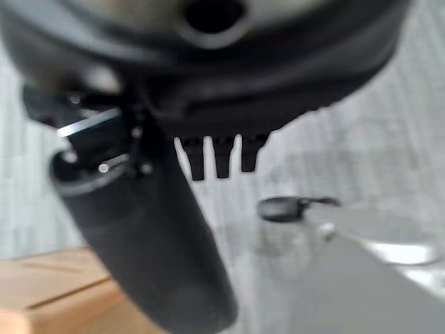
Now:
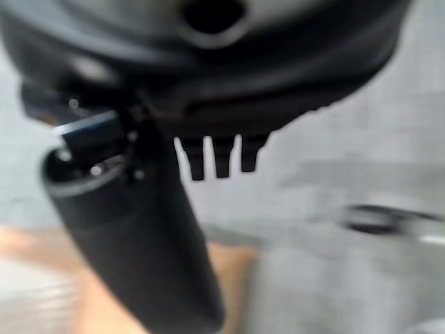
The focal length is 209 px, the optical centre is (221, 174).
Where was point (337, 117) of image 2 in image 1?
hidden
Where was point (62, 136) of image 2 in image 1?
on the gripper
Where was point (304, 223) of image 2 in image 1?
[230, 224]
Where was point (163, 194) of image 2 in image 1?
on the gripper
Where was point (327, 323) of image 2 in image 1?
[263, 316]
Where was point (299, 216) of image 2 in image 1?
[225, 219]
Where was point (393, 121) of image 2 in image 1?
hidden
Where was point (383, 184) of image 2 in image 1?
[288, 177]
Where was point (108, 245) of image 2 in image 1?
on the gripper
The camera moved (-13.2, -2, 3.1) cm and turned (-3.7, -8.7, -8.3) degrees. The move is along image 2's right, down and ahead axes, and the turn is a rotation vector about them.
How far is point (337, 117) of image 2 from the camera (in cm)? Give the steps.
In image 1: hidden, so can't triangulate
Depth by eye ≈ 58.2 cm
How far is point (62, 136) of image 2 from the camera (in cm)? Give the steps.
In image 1: it moves with the camera, so can't triangulate
Depth by eye ≈ 5.3 cm
